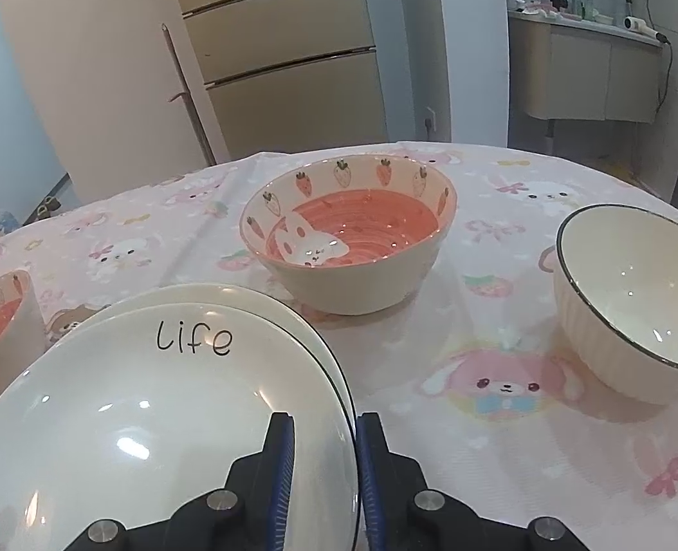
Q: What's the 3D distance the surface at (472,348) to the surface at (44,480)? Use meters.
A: around 0.241 m
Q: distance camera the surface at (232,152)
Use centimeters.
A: around 120.9 cm
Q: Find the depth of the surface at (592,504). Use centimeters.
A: around 12.4 cm
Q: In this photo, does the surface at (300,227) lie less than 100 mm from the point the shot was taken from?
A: no
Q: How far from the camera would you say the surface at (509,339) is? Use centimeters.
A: around 20.1 cm
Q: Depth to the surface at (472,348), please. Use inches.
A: around 7.9 in
